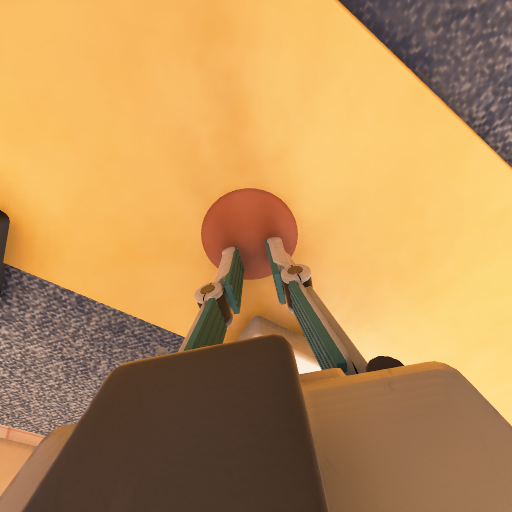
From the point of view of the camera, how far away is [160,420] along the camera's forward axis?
0.089ft

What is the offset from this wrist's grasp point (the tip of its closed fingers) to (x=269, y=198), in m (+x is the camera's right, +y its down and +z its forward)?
(0.011, -0.051, -0.003)

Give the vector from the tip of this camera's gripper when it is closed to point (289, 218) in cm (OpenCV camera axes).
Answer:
(2.8, -3.7, 0.4)

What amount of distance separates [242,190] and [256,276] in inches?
2.96

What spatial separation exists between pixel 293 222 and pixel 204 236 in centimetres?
7.3

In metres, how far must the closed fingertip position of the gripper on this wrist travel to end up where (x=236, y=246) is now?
0.024

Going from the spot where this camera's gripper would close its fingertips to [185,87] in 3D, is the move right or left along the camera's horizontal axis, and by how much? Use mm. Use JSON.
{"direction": "left", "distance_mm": 44}

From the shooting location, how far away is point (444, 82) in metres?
0.149

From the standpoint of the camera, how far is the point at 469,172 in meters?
0.167

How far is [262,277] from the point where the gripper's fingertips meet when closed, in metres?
0.031

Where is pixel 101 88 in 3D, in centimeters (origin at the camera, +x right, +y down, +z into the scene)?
(-9.8, -10.6, 14.1)

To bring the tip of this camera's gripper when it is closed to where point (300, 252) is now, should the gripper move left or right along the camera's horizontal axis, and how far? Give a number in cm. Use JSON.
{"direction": "right", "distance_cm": 3.9}

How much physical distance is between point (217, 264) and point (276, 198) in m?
0.075

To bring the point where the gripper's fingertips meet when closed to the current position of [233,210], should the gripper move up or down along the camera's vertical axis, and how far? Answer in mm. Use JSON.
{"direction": "up", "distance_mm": 42}

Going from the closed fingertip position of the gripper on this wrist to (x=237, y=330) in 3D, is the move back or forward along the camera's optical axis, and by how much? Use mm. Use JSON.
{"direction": "forward", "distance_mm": 54}

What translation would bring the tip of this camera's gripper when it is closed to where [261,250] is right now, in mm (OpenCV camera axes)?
(6, -12, 15)

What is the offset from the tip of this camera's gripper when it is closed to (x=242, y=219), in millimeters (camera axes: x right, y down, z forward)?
(-10, -36, 4)

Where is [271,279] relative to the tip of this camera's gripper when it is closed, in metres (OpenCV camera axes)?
(0.015, 0.014, 0.030)

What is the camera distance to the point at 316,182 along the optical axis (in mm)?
168

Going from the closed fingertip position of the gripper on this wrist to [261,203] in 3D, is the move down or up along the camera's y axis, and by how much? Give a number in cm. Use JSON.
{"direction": "up", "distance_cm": 4.7}
